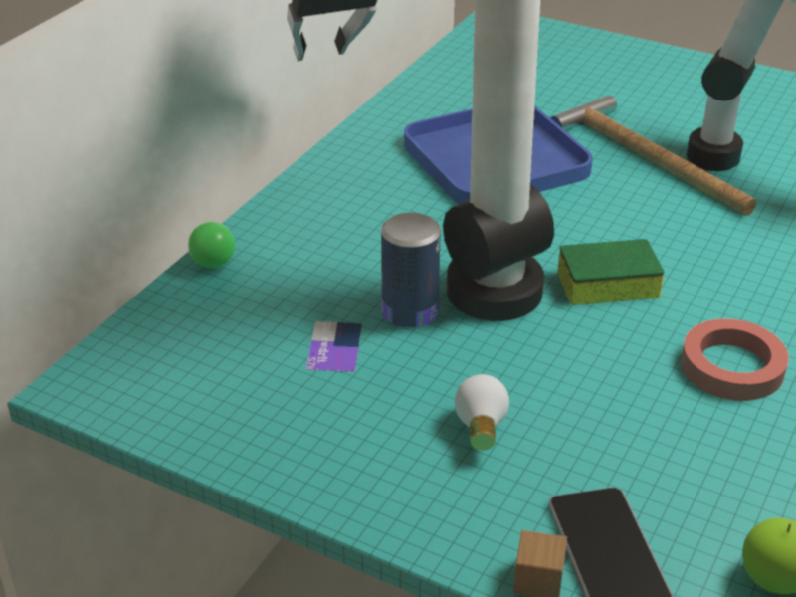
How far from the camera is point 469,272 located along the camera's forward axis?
1.402 meters

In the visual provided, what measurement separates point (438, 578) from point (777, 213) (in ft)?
2.507

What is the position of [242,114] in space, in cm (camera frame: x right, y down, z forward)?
(-21.2, -24.9, 166.8)

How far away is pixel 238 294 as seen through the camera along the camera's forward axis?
1463mm

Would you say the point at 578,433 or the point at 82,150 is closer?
the point at 578,433

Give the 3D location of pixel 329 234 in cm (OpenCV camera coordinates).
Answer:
(-8.7, -8.2, 156.5)

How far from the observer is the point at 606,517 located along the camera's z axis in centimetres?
116.7

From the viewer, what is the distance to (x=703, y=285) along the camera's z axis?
1.479m

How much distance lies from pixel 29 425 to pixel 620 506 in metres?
0.625

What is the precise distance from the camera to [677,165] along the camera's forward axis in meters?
1.661

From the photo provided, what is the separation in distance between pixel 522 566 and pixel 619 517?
0.446ft

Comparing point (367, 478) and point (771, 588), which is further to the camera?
point (367, 478)

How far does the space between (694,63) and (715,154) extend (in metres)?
0.339

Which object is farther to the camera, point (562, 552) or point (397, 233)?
point (397, 233)

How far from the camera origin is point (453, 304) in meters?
1.439

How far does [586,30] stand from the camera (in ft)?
6.735

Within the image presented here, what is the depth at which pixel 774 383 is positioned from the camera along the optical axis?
131.2cm
